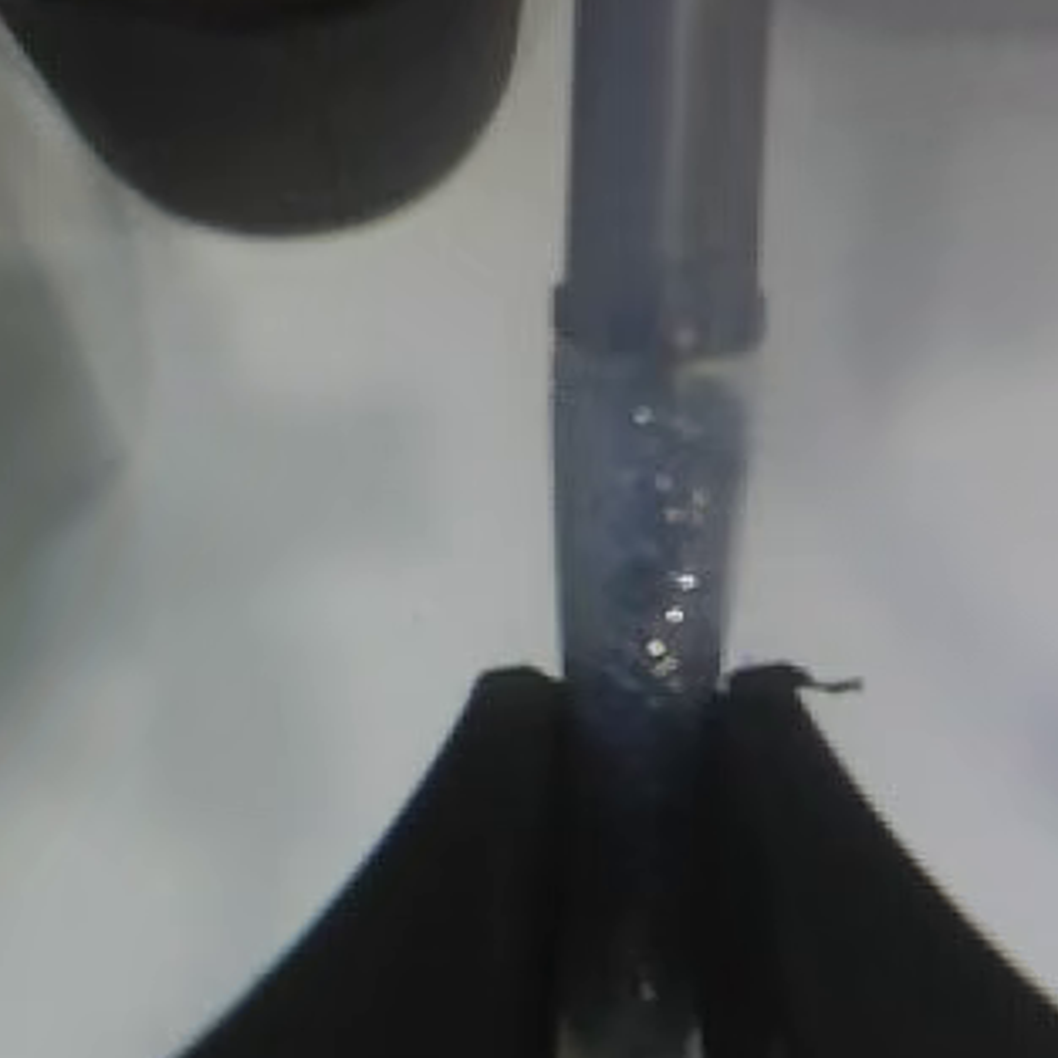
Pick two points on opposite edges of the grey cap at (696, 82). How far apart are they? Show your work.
True size: about 1.2 cm
Edge pixels: (575, 79), (765, 84)
Apparent size = sqrt((765 - 575)^2 + (84 - 79)^2) = 190 px
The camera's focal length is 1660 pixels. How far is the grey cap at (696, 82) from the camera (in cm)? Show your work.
Depth = focal length * true size / apparent size = 1660 * 1.2 / 190 = 10.5 cm
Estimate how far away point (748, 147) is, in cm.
10.5
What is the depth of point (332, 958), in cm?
8.2
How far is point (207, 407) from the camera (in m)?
0.270
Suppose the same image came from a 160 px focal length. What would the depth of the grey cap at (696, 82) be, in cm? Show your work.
Depth = focal length * true size / apparent size = 160 * 1.2 / 190 = 1.0 cm
